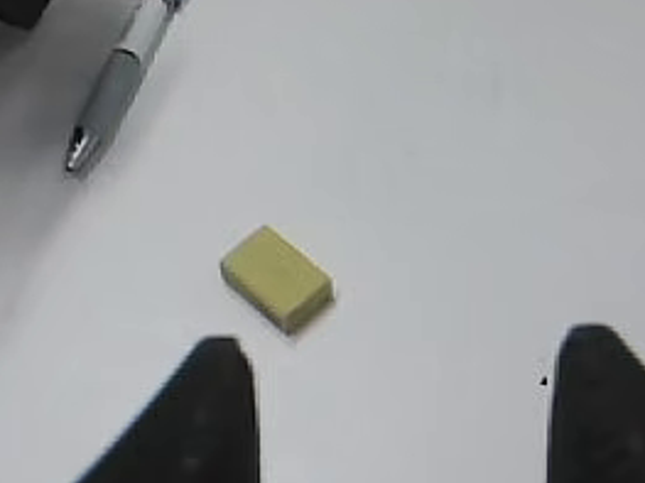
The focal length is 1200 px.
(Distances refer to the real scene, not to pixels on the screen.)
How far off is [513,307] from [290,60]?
0.136 meters

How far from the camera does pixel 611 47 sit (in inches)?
17.74

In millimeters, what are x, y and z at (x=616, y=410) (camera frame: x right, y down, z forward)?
(24, 14, 99)

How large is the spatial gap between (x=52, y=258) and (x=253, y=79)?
3.96 inches

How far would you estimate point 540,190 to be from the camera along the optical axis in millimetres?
413

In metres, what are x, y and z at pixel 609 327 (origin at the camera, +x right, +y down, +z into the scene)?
(0.091, 0.027, 0.377)

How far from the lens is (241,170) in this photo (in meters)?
0.426

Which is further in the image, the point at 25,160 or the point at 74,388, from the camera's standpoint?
the point at 25,160

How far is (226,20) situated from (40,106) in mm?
78

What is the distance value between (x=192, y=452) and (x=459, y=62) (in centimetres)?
37.1

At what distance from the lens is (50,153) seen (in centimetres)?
43.5

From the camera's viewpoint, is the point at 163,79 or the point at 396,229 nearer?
the point at 396,229

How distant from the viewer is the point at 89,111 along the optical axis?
0.435 m

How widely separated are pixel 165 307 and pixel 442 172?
0.347ft

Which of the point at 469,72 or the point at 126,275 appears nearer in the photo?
the point at 126,275

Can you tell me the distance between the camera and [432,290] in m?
0.392

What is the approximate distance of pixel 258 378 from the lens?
0.378m

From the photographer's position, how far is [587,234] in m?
0.401

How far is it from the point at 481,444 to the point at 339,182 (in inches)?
4.30

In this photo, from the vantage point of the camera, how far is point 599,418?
0.325 ft

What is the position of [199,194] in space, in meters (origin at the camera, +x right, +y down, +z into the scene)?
(-0.042, -0.016, 0.420)
